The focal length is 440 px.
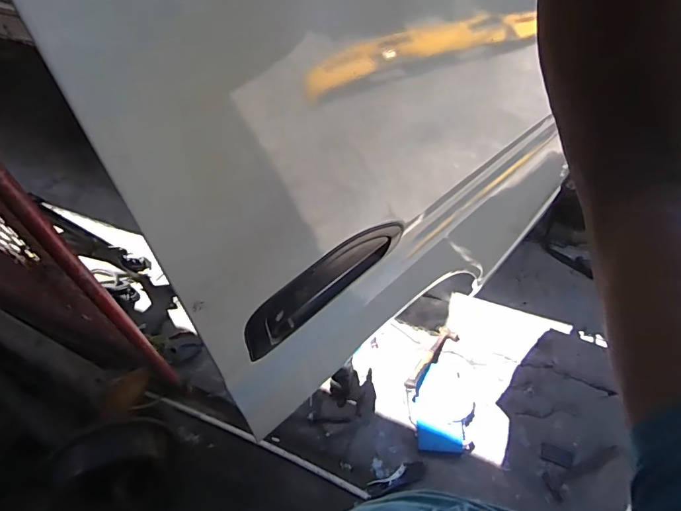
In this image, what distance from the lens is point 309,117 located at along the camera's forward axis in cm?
202.2

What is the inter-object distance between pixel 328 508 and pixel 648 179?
130.6cm

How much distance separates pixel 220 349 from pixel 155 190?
0.575ft

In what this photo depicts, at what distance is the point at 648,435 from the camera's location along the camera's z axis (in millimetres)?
224

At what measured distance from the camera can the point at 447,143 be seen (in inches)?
87.86

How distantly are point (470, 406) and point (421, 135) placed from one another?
1406 millimetres

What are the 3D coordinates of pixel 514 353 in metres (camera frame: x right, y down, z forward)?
(0.632, 0.356, 1.585)

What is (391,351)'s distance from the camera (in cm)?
162.9

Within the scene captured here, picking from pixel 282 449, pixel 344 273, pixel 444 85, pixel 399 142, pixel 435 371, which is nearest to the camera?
pixel 344 273

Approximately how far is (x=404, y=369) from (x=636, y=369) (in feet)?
4.54

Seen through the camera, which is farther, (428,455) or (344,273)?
(428,455)

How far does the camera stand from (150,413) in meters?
1.43

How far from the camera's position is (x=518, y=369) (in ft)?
5.10

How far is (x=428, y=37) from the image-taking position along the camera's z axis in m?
2.06

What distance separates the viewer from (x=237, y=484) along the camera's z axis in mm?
1263

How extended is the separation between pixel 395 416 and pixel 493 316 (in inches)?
21.71

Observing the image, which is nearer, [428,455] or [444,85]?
[428,455]

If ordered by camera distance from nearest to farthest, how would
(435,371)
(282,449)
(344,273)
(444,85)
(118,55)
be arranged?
1. (118,55)
2. (344,273)
3. (282,449)
4. (435,371)
5. (444,85)

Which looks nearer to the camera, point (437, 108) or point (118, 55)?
point (118, 55)

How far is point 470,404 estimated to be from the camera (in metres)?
1.47

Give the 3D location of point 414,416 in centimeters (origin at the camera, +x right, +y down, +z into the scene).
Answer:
(24.8, 53.7, 145.9)

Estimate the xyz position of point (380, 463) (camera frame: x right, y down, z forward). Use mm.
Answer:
(127, 663, 1393)

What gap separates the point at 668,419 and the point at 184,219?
0.30 m
